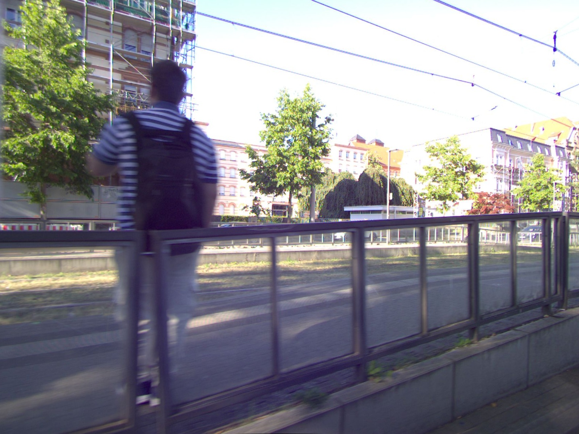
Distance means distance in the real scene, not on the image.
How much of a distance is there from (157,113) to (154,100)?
0.06 meters

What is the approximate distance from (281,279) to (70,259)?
5.35 meters

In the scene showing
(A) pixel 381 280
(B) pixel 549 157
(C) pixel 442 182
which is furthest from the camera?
(B) pixel 549 157

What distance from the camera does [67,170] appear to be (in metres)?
18.3

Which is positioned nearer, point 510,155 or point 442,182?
point 442,182

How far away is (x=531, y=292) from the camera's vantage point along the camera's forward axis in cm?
347

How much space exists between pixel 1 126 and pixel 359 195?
37.9 metres

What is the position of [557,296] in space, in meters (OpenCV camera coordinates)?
(2.69, 0.77, 3.64)

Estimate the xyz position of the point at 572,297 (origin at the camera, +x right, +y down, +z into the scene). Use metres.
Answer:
(3.13, 0.85, 4.01)

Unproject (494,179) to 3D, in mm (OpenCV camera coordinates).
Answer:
(36766, -6368, 64947)

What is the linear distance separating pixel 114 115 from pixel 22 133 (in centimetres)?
1947

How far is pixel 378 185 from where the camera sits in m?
48.1

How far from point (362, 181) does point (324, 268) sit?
128 ft

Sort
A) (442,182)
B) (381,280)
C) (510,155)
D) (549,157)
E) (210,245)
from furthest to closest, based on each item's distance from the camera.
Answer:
(549,157) → (510,155) → (442,182) → (381,280) → (210,245)

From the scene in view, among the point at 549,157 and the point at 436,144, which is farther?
the point at 549,157

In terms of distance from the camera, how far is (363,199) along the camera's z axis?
5516 centimetres

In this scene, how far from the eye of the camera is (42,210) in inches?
742

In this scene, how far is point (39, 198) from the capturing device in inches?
727

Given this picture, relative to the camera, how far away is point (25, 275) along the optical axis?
25.3 feet

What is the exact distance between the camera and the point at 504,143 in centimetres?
6578

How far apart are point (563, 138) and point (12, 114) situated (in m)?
98.9

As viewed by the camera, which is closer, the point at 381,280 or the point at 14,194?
the point at 381,280

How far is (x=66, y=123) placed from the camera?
2037cm
